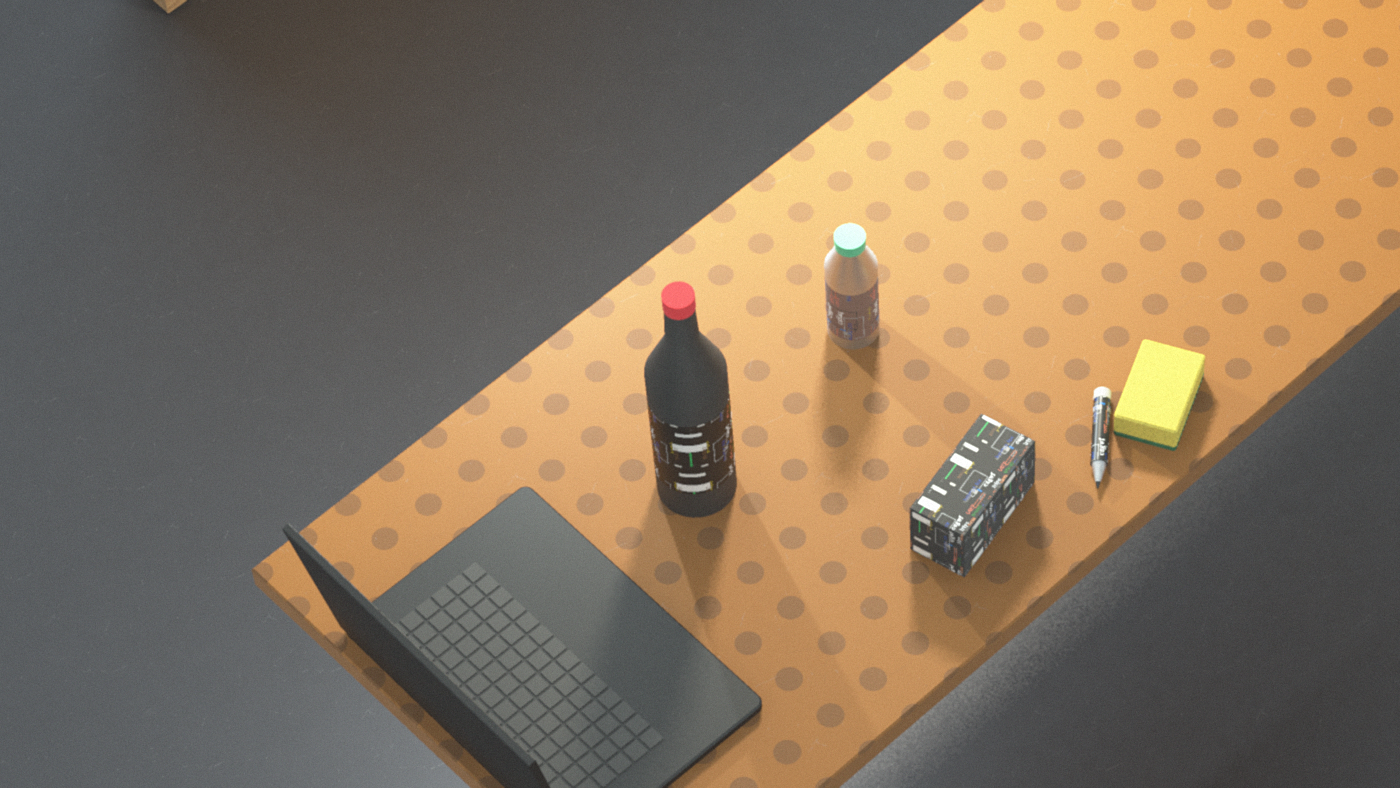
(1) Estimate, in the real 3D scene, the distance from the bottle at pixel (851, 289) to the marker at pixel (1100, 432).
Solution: ~0.27m
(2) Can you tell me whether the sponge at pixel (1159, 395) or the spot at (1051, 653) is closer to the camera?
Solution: The sponge at pixel (1159, 395)
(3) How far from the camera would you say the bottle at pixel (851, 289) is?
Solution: ~3.85m
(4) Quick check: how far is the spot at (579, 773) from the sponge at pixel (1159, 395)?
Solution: ~0.66m
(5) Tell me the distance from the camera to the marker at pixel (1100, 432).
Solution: ~3.84m
